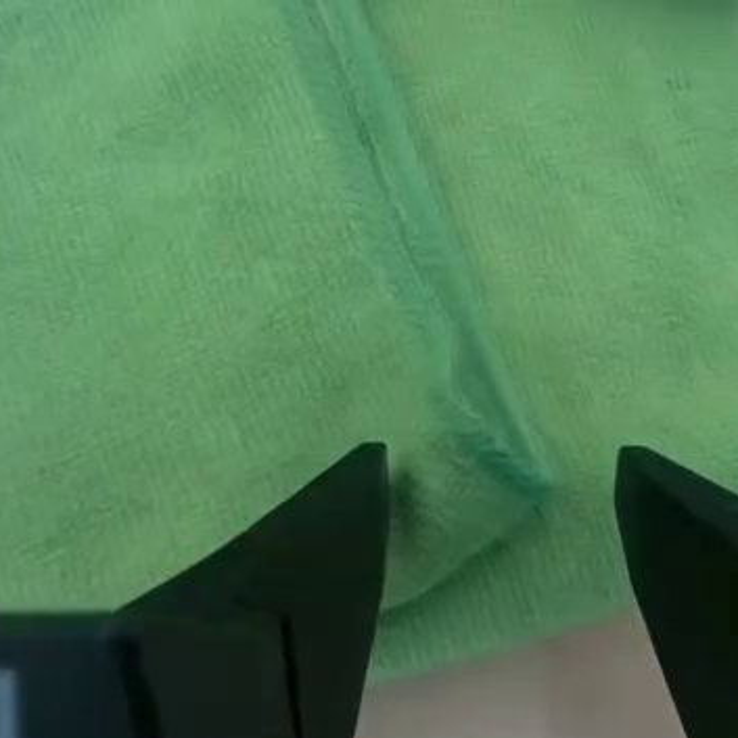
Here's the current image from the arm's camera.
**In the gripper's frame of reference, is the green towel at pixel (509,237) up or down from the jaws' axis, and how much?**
up 3.4 cm

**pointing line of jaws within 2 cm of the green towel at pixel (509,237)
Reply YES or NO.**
NO

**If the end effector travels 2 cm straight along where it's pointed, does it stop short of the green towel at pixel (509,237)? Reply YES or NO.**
YES

